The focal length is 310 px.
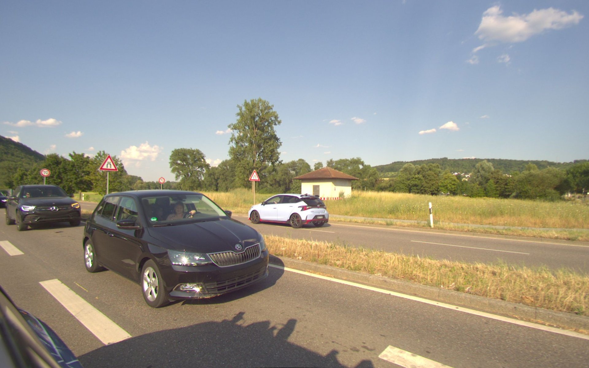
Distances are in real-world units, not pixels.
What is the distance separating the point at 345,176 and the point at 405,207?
60.2ft

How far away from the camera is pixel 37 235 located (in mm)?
9950

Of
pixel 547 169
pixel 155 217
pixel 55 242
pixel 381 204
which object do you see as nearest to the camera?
pixel 155 217

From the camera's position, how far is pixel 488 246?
28.9 feet

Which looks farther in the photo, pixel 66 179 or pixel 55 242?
pixel 66 179

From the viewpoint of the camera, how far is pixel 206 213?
18.0 ft

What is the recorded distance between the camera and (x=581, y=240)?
31.7ft

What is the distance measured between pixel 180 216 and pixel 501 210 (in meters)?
20.7

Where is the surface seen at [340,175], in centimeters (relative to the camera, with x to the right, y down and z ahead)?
(680, -101, 4066)

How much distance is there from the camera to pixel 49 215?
446 inches

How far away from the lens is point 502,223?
17.4 meters

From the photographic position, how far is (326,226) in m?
11.7

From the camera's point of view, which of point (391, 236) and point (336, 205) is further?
point (336, 205)

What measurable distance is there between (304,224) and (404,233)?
3986 millimetres

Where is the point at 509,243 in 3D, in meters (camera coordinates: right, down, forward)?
(6.76, 1.83, 9.41)

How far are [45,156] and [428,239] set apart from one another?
93841 millimetres

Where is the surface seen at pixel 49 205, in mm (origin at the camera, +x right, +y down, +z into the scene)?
(-9013, 815, 11491)

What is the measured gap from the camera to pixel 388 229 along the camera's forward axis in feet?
45.0

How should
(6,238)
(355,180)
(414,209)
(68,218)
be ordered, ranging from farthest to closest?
1. (355,180)
2. (414,209)
3. (68,218)
4. (6,238)

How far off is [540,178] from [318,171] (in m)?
59.8

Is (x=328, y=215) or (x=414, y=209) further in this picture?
(x=414, y=209)

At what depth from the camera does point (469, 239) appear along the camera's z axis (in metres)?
10.7

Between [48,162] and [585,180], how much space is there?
112763mm
